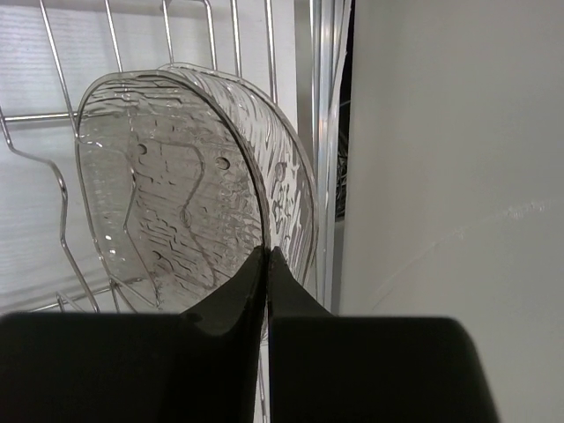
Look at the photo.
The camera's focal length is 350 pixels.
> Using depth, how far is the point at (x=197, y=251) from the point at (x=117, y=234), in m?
About 0.059 m apart.
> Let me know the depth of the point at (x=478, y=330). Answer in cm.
29.6 cm, roughly.
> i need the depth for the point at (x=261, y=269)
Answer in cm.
That's 11.7 cm.
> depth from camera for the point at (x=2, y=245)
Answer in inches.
The camera is 8.1 in from the point at (x=2, y=245).
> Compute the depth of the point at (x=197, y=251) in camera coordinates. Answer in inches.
The depth is 7.2 in.
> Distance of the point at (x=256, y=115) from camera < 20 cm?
Yes.
